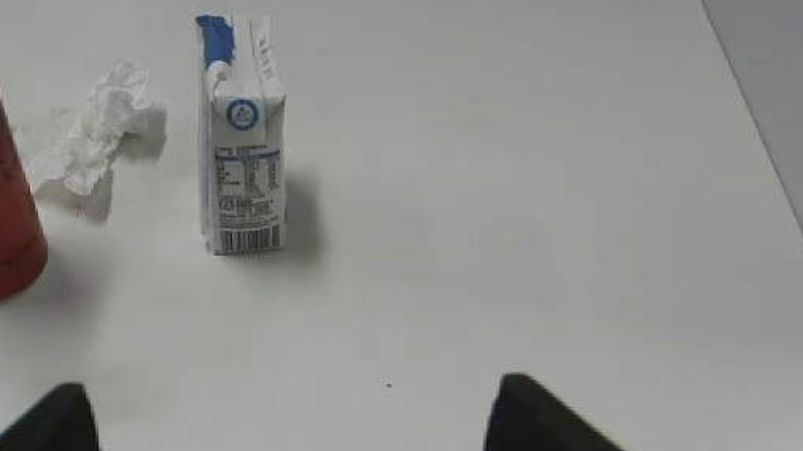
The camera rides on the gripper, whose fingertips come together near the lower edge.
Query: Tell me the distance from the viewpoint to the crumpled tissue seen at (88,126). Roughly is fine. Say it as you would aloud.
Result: forty-four centimetres
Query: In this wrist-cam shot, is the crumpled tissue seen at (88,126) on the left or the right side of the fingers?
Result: left
